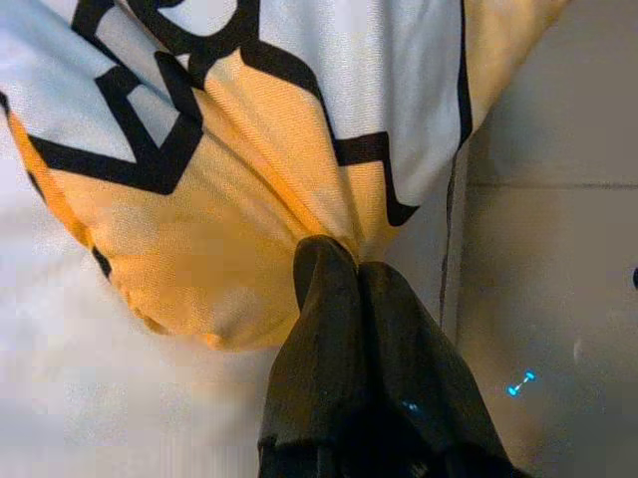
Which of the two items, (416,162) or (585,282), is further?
(585,282)

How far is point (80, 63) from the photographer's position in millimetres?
94

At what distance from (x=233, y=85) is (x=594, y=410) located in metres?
0.627

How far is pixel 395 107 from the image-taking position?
104 mm

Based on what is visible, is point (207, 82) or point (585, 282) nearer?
point (207, 82)

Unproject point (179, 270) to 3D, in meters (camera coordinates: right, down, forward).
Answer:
(-0.034, 0.007, 0.097)

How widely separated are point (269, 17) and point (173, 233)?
56mm

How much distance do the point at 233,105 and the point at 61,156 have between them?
0.040 meters

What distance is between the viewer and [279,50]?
0.317ft

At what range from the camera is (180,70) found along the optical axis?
4.01 inches

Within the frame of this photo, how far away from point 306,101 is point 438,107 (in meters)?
0.040

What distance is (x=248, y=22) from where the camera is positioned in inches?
3.81

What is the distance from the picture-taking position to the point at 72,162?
0.299 feet

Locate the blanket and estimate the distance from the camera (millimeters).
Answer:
(249, 150), 103 millimeters

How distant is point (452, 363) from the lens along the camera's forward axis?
6.7cm

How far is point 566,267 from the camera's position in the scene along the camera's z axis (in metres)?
0.572

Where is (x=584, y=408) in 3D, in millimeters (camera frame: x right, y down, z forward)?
(344, 221, 530)
